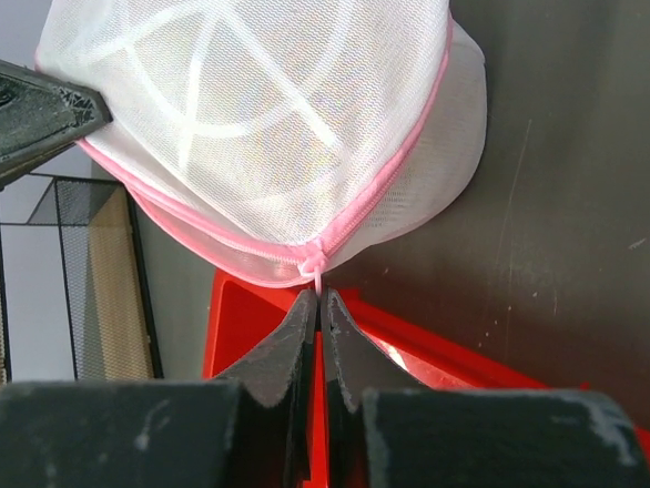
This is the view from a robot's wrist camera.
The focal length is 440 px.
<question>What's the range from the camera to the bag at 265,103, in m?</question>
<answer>0.153</answer>
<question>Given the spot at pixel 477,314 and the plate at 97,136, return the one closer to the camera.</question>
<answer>Plate not found.</answer>
